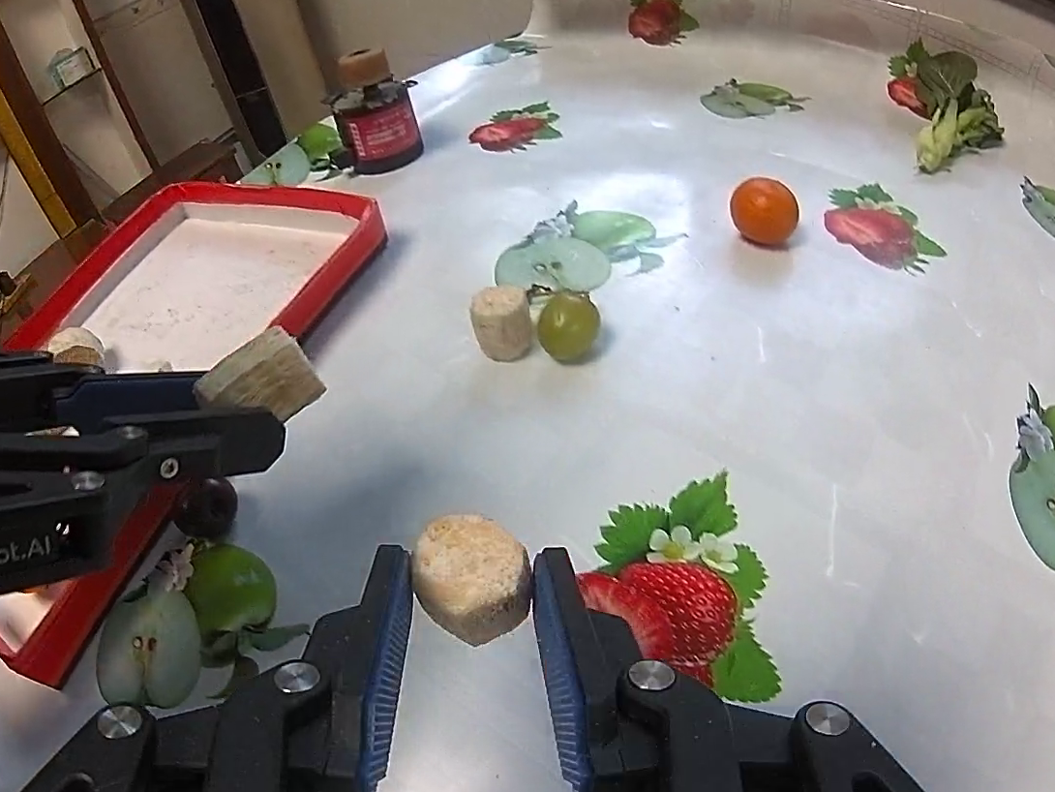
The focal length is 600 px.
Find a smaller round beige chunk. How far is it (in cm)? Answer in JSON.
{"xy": [472, 587], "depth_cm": 11.1}
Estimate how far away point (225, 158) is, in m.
1.418
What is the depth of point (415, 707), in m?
0.170
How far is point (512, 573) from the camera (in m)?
0.115
